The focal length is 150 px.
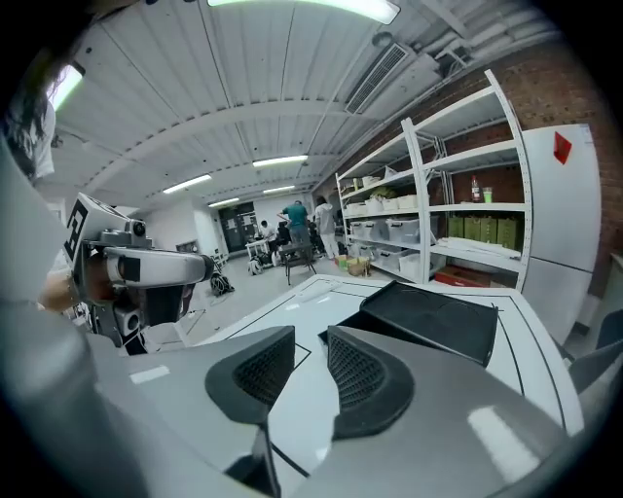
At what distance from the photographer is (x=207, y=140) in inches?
78.39

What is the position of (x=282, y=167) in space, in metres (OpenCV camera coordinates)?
(-0.882, -2.763, 4.308)

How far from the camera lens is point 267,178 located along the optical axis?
5.005 meters

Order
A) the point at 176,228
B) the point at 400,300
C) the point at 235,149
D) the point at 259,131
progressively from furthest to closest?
1. the point at 176,228
2. the point at 235,149
3. the point at 259,131
4. the point at 400,300

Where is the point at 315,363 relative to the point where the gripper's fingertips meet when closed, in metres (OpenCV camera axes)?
(0.019, 0.171, 0.155)

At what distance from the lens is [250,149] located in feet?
9.172

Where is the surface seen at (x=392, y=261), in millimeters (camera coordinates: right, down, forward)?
(1181, 108, 1951)

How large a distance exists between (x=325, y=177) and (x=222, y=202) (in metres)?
4.025

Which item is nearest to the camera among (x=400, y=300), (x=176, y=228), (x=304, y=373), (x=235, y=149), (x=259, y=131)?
(x=304, y=373)

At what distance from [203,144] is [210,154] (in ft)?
1.409

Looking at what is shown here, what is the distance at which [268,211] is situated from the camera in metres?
5.470

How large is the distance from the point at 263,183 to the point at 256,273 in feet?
12.147

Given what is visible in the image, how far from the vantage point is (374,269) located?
266.3 cm

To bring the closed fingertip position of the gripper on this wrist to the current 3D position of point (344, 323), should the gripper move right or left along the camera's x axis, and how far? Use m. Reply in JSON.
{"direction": "right", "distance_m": 0.077}

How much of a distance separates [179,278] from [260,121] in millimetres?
3049

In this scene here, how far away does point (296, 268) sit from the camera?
141.25 inches

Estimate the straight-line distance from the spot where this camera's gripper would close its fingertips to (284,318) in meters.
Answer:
0.361

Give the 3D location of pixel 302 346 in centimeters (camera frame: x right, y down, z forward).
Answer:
(-1.9, 21.7, 31.1)

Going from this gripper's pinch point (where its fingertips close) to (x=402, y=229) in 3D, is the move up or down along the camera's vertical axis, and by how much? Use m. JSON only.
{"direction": "up", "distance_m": 0.354}

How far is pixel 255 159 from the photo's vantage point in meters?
3.301

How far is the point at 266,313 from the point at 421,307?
1.450 feet

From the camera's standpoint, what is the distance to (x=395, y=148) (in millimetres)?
1571

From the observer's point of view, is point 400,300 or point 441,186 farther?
point 441,186

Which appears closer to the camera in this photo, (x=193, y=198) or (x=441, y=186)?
(x=441, y=186)

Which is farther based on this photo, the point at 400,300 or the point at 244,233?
the point at 244,233

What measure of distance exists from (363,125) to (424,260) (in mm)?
3047

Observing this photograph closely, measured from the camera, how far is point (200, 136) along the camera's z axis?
1797mm
